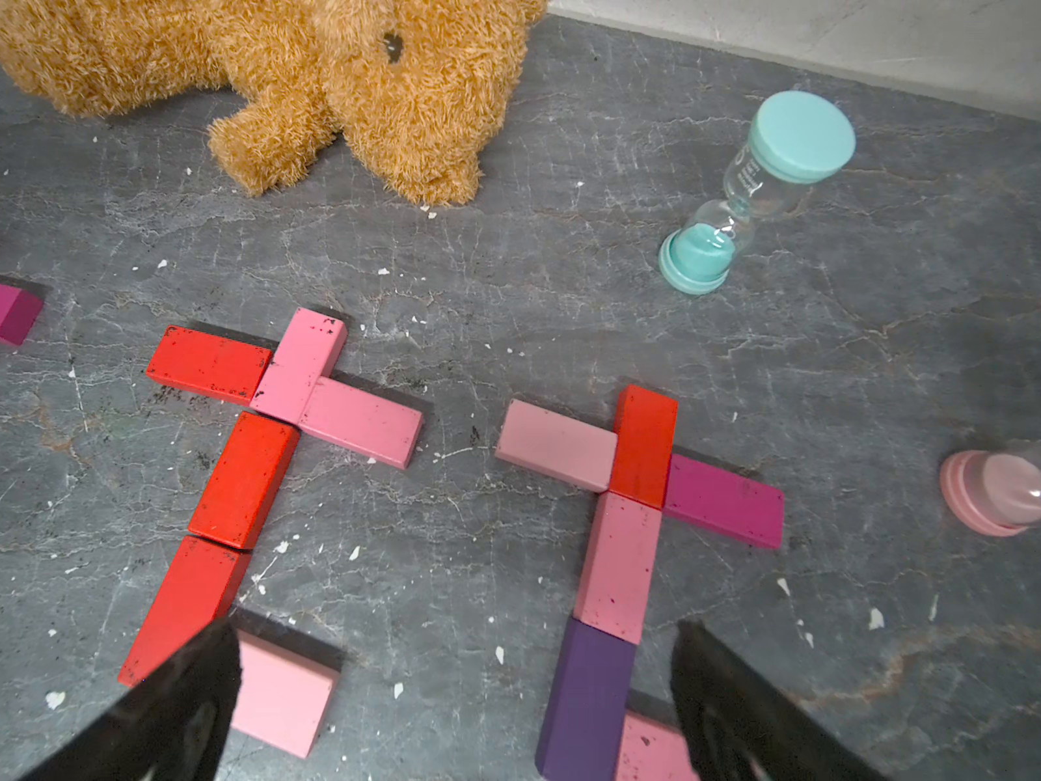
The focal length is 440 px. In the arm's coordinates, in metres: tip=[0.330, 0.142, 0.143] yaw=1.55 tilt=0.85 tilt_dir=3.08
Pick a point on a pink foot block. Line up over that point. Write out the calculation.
Pink foot block: pixel (565, 448)
Going straight down, the gripper lands at: (451, 606)
Error right in the picture ≈ 0.059 m
Error up in the picture ≈ 0.071 m
Picture right, in the arm's axes = (cos(yaw), sin(yaw)) = (cos(1.55), sin(1.55)) = (0.021, 1.000)
Picture up, in the arm's axes = (-sin(yaw), cos(yaw)) = (-1.000, 0.021)
Move = error right × picture right + error up × picture up = 0.059 × (0.021, 1.000) + 0.071 × (-1.000, 0.021) = (-0.070, 0.060) m
Goal = tip + move = (0.330, 0.142) + (-0.070, 0.060) = (0.260, 0.202) m
Distance to move = √((-0.070)² + 0.060²) = 0.092 m
Lined up to begin with (within 0.02 m)? 0.092 ≥ 0.02, so no
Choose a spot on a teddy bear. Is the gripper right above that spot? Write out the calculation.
Teddy bear: pixel (400, 74)
Going straight down, the gripper lands at: (451, 606)
Error right in the picture ≈ -0.033 m
Error up in the picture ≈ 0.244 m
Picture right, in the arm's axes = (cos(yaw), sin(yaw)) = (cos(1.55), sin(1.55)) = (0.021, 1.000)
Picture up, in the arm's axes = (-sin(yaw), cos(yaw)) = (-1.000, 0.021)
Move = error right × picture right + error up × picture up = -0.033 × (0.021, 1.000) + 0.244 × (-1.000, 0.021) = (-0.245, -0.028) m
Goal = tip + move = (0.330, 0.142) + (-0.245, -0.028) = (0.085, 0.114) m
Distance to move = √((-0.245)² + (-0.028)²) = 0.247 m
Lined up (within 0.02 m)? 0.247 ≥ 0.02, so no
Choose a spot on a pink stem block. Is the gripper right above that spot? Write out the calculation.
Pink stem block: pixel (352, 418)
Going straight down, the gripper lands at: (451, 606)
Error right in the picture ≈ -0.055 m
Error up in the picture ≈ 0.085 m
Picture right, in the arm's axes = (cos(yaw), sin(yaw)) = (cos(1.55), sin(1.55)) = (0.021, 1.000)
Picture up, in the arm's axes = (-sin(yaw), cos(yaw)) = (-1.000, 0.021)
Move = error right × picture right + error up × picture up = -0.055 × (0.021, 1.000) + 0.085 × (-1.000, 0.021) = (-0.086, -0.053) m
Goal = tip + move = (0.330, 0.142) + (-0.086, -0.053) = (0.244, 0.089) m
Distance to move = √((-0.086)² + (-0.053)²) = 0.101 m
Lined up (within 0.02 m)? 0.101 ≥ 0.02, so no
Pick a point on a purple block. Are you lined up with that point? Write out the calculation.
Purple block: pixel (582, 730)
Going straight down, the gripper lands at: (451, 606)
Error right in the picture ≈ 0.058 m
Error up in the picture ≈ -0.046 m
Picture right, in the arm's axes = (cos(yaw), sin(yaw)) = (cos(1.55), sin(1.55)) = (0.021, 1.000)
Picture up, in the arm's axes = (-sin(yaw), cos(yaw)) = (-1.000, 0.021)
Move = error right × picture right + error up × picture up = 0.058 × (0.021, 1.000) + (-0.046) × (-1.000, 0.021) = (0.047, 0.057) m
Goal = tip + move = (0.330, 0.142) + (0.047, 0.057) = (0.377, 0.199) m
Distance to move = √(0.047² + 0.057²) = 0.074 m
Lined up (within 0.02 m)? 0.074 ≥ 0.02, so no
